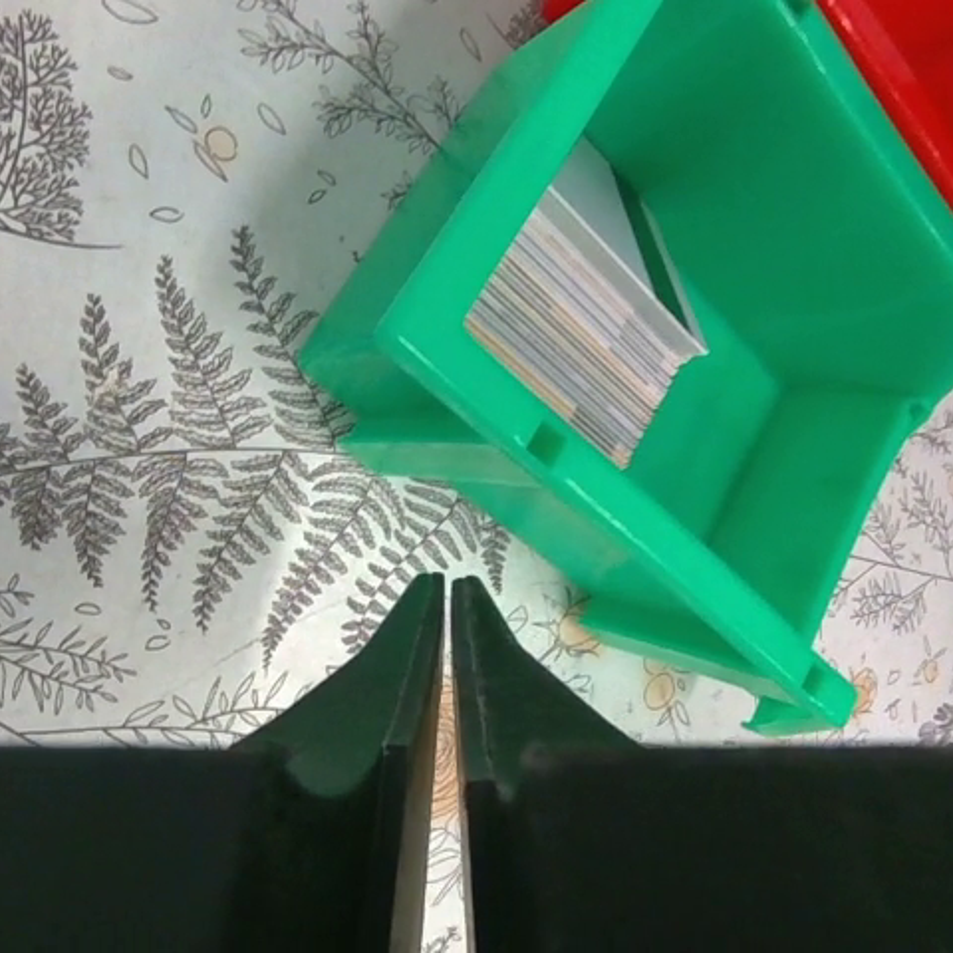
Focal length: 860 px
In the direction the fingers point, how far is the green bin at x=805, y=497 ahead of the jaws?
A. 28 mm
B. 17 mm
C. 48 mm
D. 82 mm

D

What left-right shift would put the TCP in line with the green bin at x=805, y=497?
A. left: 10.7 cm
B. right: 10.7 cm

B

